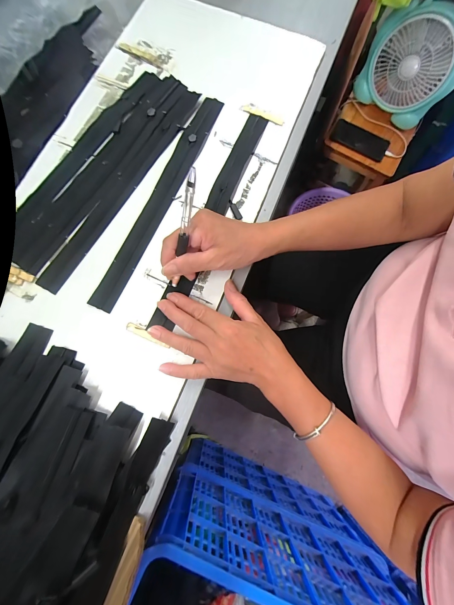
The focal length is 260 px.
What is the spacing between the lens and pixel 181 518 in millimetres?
489

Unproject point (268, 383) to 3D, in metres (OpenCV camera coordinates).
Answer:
(0.049, 0.095, 0.299)

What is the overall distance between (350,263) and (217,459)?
2.395ft

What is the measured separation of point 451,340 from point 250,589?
1.496 feet

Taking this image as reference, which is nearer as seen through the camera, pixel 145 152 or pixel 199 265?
pixel 199 265

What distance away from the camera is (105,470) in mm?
262

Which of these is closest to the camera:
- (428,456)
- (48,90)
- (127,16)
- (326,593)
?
(428,456)

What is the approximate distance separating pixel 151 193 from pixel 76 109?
182 mm

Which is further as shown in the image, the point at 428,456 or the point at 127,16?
the point at 127,16

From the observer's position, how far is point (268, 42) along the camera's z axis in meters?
0.434

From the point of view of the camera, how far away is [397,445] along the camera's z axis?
30.2cm

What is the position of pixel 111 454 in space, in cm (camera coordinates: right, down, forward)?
(-12.3, 16.2, 27.2)

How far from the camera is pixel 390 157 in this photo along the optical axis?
74.4 centimetres

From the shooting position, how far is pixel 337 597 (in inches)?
18.35

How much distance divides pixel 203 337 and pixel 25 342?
212mm

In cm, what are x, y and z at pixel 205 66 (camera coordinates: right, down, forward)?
(-4.2, -46.0, 49.8)

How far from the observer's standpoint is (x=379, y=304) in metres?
0.301

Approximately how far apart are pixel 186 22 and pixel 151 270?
1.517 ft

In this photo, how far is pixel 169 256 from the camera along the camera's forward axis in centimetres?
28.3

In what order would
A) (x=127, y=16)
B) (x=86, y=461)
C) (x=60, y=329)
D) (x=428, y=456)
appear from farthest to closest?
(x=127, y=16) > (x=60, y=329) > (x=86, y=461) > (x=428, y=456)

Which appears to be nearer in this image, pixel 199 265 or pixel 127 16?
pixel 199 265

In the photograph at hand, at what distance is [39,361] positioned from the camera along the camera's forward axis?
0.965 feet

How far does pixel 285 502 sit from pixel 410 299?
75.7 cm
